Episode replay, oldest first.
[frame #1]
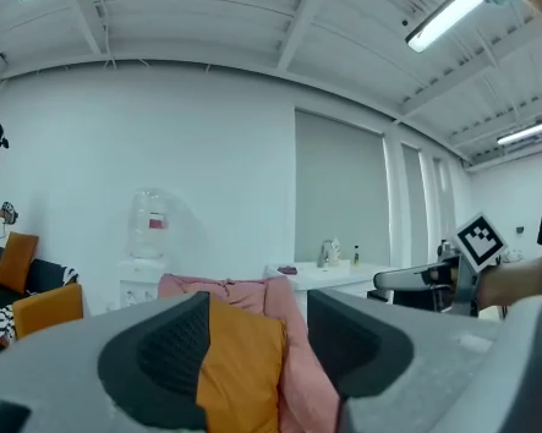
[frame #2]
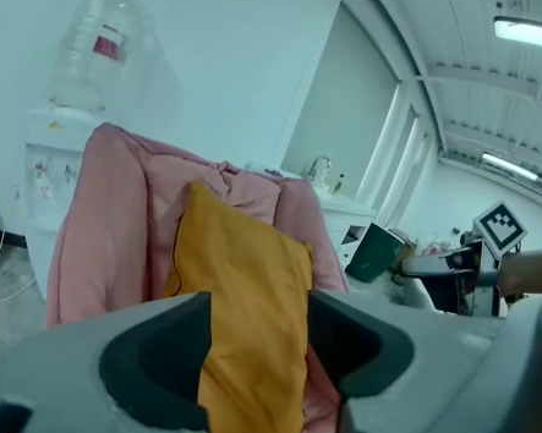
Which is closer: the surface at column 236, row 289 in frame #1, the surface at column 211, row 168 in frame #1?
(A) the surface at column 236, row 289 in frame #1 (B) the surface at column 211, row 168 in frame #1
A
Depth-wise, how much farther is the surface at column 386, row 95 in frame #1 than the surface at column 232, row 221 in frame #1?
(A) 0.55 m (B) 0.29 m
A
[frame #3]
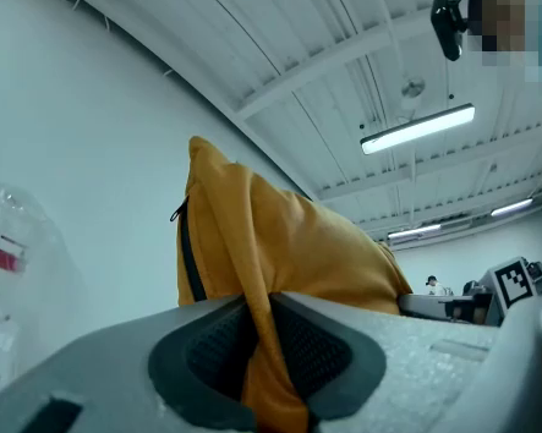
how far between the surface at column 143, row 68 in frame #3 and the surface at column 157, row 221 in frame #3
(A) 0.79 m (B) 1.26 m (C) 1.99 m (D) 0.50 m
B
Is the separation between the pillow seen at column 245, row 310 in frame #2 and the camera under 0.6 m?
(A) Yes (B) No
A
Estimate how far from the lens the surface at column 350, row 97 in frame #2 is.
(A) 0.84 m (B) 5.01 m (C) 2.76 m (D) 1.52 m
D
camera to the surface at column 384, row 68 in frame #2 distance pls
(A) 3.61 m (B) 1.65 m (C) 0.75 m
B
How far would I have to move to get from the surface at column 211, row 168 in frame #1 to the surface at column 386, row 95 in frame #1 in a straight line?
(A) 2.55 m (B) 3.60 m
A
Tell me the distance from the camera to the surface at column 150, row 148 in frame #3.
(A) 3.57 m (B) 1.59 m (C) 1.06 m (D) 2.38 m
C
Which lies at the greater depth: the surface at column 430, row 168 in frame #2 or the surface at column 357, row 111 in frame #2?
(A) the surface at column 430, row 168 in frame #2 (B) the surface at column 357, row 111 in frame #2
A
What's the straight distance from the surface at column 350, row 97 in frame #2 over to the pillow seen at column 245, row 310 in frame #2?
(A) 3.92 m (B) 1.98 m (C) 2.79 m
B
